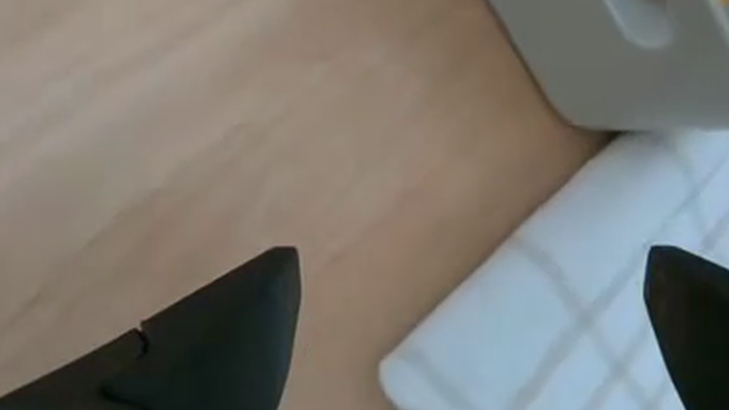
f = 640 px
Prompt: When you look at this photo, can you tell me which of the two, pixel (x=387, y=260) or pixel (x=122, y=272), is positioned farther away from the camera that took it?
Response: Pixel (x=387, y=260)

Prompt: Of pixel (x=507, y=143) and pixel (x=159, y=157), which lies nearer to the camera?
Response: Pixel (x=159, y=157)

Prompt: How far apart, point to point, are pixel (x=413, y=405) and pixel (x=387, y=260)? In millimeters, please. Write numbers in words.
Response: Forty-two millimetres

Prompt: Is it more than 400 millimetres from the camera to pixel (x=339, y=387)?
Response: No

